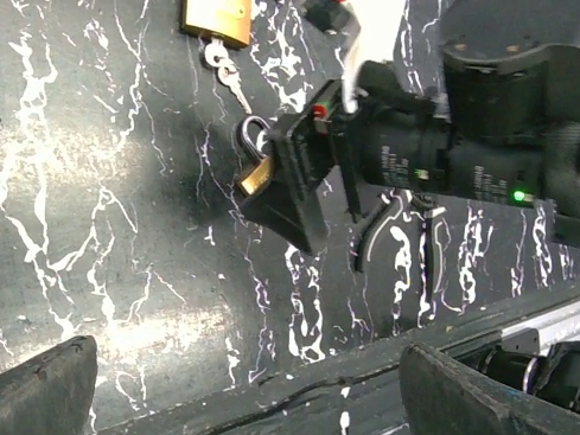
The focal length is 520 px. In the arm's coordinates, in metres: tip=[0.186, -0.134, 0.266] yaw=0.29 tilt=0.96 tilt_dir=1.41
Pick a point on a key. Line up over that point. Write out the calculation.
Key: pixel (227, 71)
Going straight down, the gripper lands at: (61, 299)
Error right in the picture ≈ 0.131 m
Error up in the picture ≈ 0.183 m
Picture right, in the arm's axes = (cos(yaw), sin(yaw)) = (cos(0.29), sin(0.29)) = (0.958, 0.286)
Picture up, in the arm's axes = (-sin(yaw), cos(yaw)) = (-0.286, 0.958)
Move = error right * picture right + error up * picture up = 0.131 * (0.958, 0.286) + 0.183 * (-0.286, 0.958) = (0.073, 0.213) m
Goal = tip + move = (0.186, -0.134) + (0.073, 0.213) = (0.259, 0.079) m
Length of the move = sqrt(0.073^2 + 0.213^2) = 0.225 m
Lined up before moving (within 0.02 m)? 0.225 >= 0.02, so no
